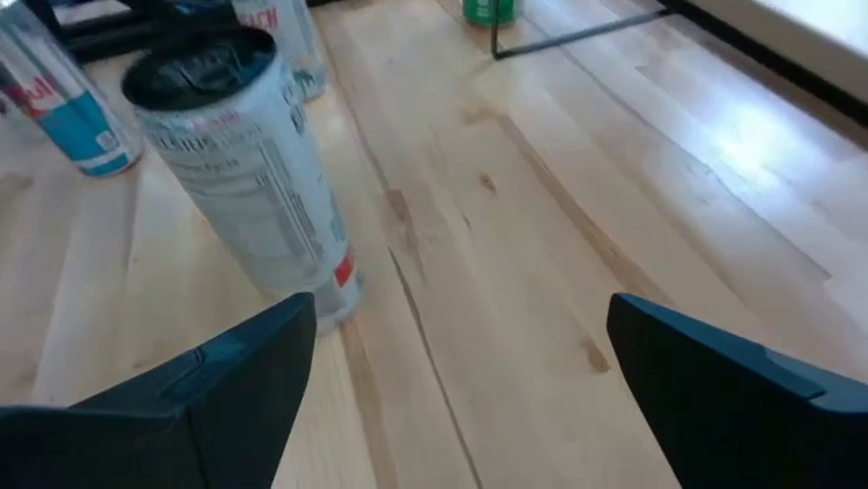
From the jaws, how far left or right is the can at column 212, row 93?
left: 3.3 in

Is the gripper going to be short of the can at column 212, row 93 even after moving 3.7 in in the direction it points?
nope

how much up/down does the arm need to go, in the tool frame, to face the can at column 212, row 93 straight on
up: 2.0 in

